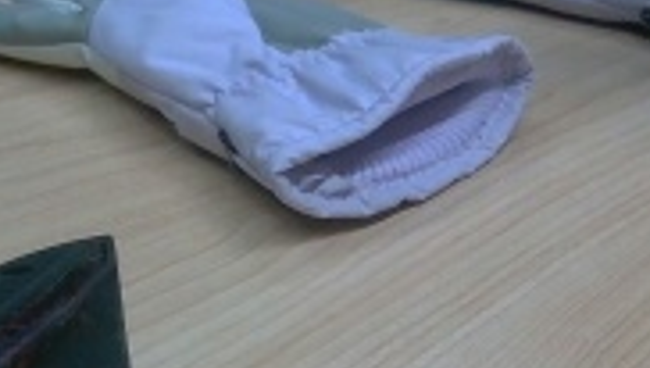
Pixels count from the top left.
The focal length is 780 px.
Give me the depth of pixel x=483, y=359.
about 18.6 cm
Okay, pixel x=476, y=19 versus pixel x=455, y=176: which one's closer to the camera?
pixel x=455, y=176
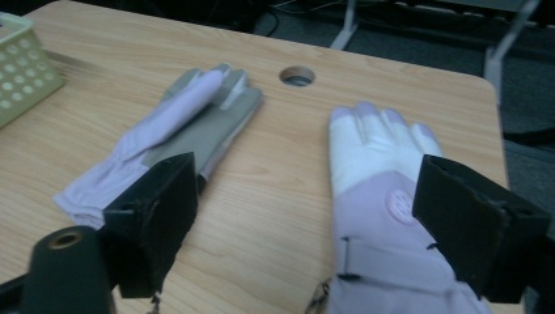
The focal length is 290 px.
Give me the depth of pixel x=178, y=179.
about 7.9 cm
Okay, pixel x=530, y=126 versus pixel x=136, y=71: which one's closer to the camera?
pixel x=136, y=71
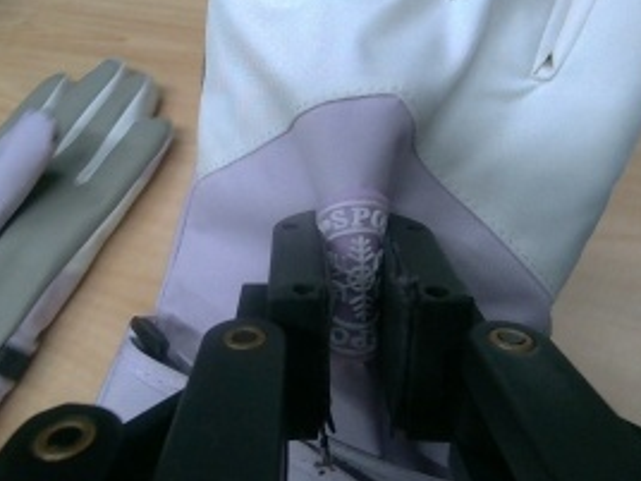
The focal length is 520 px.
Give me the depth of pixel x=111, y=87.
about 31.3 cm
Okay, pixel x=477, y=15 versus pixel x=635, y=312: which one's closer to the camera?
pixel x=477, y=15
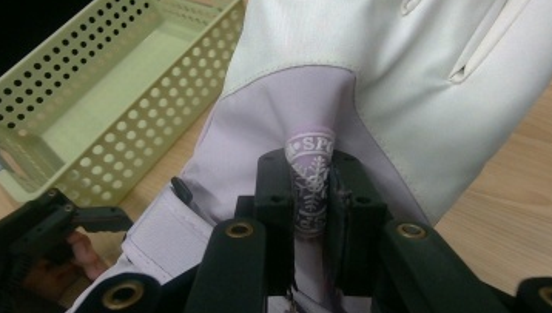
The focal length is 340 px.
Give me the depth of pixel x=51, y=265.
about 25.7 cm
Okay, pixel x=3, y=77 versus pixel x=347, y=39: which one's closer to the camera?
pixel x=347, y=39
